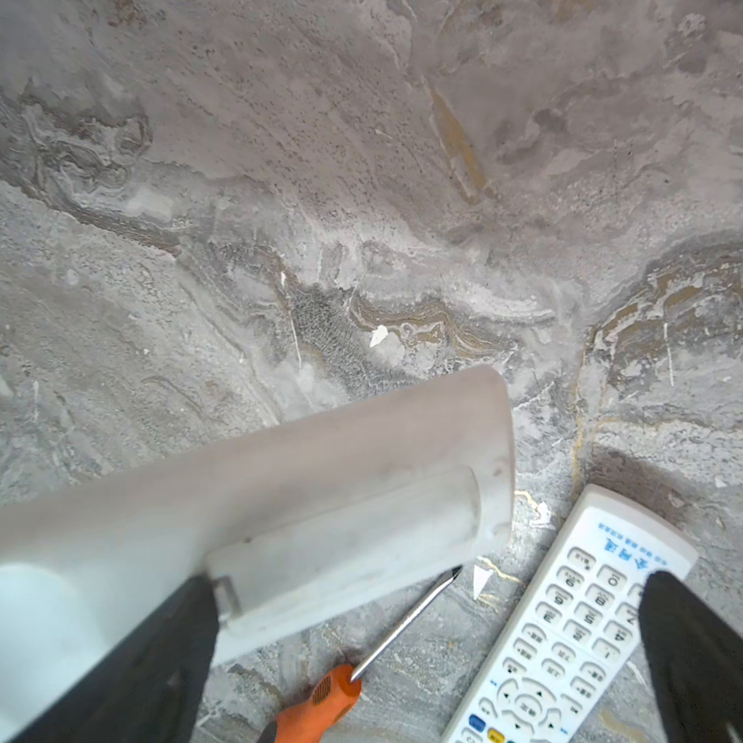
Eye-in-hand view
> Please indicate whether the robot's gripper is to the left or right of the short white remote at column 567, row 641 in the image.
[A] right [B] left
B
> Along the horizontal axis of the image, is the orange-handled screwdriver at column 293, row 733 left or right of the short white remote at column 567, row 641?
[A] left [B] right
A
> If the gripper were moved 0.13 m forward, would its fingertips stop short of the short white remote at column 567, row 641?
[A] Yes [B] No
B
